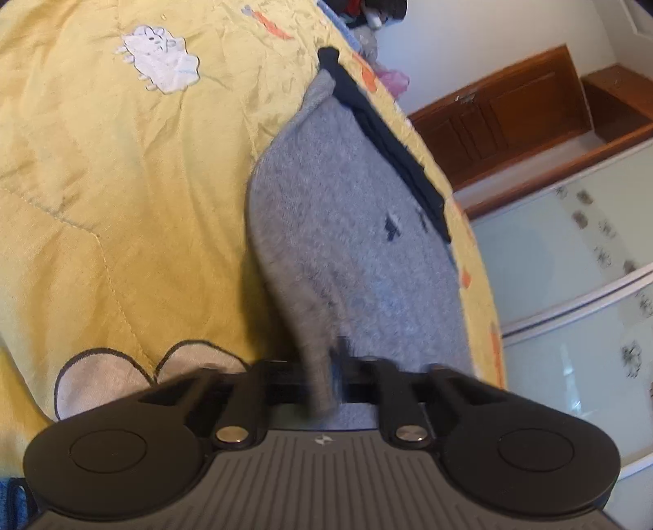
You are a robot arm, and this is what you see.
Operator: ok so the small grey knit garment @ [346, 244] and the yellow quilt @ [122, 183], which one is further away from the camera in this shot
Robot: small grey knit garment
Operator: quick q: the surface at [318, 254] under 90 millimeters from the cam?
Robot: No
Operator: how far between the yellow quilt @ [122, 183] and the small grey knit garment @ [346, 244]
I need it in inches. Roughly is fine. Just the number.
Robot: 6
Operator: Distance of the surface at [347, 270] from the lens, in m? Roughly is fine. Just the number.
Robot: 0.21
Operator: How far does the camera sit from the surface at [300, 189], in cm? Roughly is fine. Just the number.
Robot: 20
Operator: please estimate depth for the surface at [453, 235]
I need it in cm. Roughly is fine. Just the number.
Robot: 68
